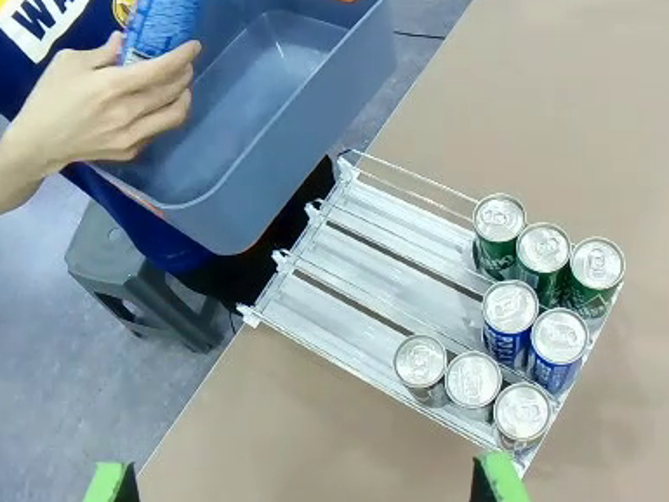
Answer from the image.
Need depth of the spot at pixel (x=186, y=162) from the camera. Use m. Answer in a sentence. Measured from the camera, the spot at pixel (x=186, y=162) is 0.603 m away.
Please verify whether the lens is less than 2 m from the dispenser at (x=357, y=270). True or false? True
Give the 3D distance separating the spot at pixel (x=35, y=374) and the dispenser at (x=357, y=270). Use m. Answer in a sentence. The 3D distance between the spot at pixel (x=35, y=374) and the dispenser at (x=357, y=270) comes to 1.557 m.
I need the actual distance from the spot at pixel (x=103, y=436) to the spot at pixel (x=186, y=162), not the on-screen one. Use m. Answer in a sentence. The estimated distance from the spot at pixel (x=186, y=162) to the spot at pixel (x=103, y=436) is 1.399 m.
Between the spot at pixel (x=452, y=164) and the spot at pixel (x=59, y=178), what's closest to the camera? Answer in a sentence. Between the spot at pixel (x=452, y=164) and the spot at pixel (x=59, y=178), the one that comes first in depth is the spot at pixel (x=452, y=164).
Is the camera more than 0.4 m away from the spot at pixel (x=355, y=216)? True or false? True
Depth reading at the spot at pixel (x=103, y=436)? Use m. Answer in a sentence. The range from the camera to the spot at pixel (x=103, y=436) is 1.723 m.
